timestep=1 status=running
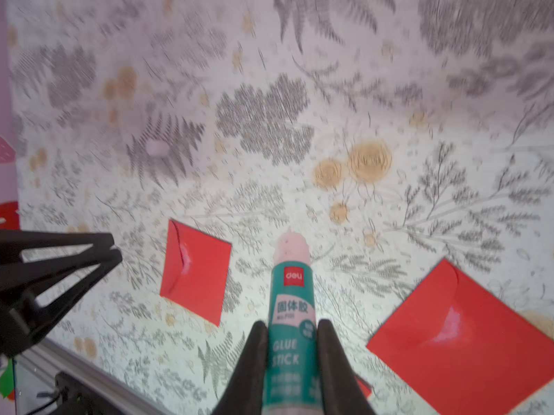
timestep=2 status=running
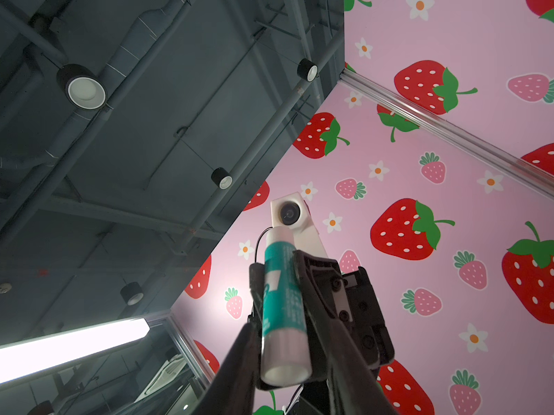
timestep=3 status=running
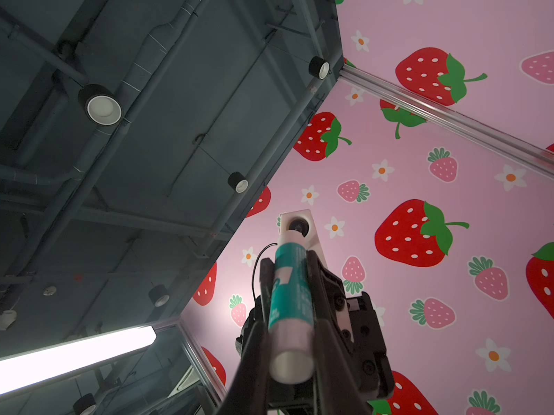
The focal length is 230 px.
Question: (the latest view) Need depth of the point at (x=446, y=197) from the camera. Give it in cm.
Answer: The point at (x=446, y=197) sits 60.3 cm from the camera.

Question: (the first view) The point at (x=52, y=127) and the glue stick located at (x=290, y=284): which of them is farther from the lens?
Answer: Between the point at (x=52, y=127) and the glue stick located at (x=290, y=284), the one lying at greater depth is the point at (x=52, y=127).

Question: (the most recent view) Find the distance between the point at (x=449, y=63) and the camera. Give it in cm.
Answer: The point at (x=449, y=63) has a depth from the camera of 50.5 cm.

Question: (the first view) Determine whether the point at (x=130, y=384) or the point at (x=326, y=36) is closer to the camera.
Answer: Of the point at (x=130, y=384) and the point at (x=326, y=36), the lower depth value goes to the point at (x=326, y=36).

